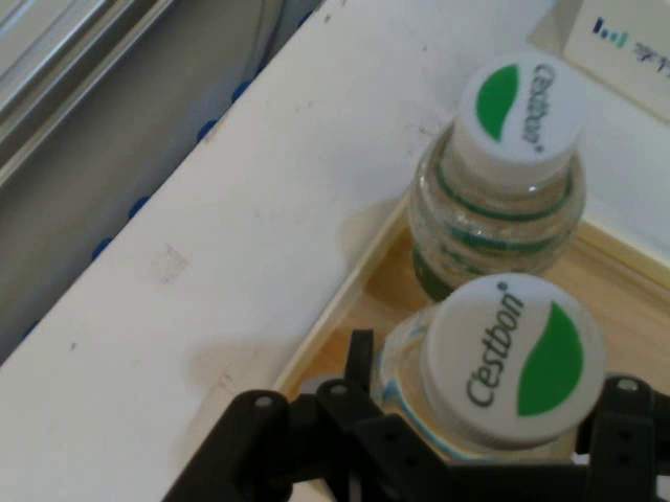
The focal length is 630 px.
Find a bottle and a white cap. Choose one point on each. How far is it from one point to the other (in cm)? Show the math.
Bottle: pixel (496, 196), depth ~ 18.2 cm
White cap: pixel (513, 356), depth ~ 13.6 cm
Difference in the image plane ~ 3.9 cm
Depth difference = 18.2 - 13.6 = 4.6 cm
Straight-line distance = sqrt(difference in the image plane**2 + depth difference**2) = sqrt(3.9**2 + 4.6**2) = 6.0 cm
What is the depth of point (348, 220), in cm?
36.3
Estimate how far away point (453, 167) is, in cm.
18.8
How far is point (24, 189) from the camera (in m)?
0.58
